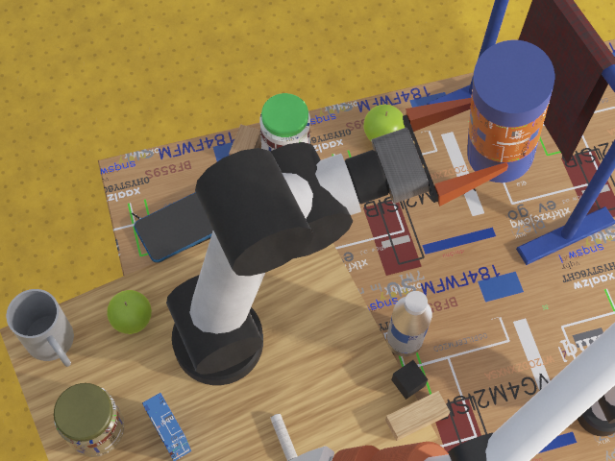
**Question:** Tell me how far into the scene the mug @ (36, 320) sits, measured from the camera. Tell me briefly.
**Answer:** Somewhere near 1.49 m.

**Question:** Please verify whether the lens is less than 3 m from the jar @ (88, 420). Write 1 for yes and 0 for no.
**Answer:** 1

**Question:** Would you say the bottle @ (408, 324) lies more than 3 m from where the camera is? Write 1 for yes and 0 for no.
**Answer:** 0

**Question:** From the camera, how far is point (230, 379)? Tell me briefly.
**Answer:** Somewhere near 1.44 m.

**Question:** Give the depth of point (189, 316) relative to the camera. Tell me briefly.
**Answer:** Maybe 1.36 m.

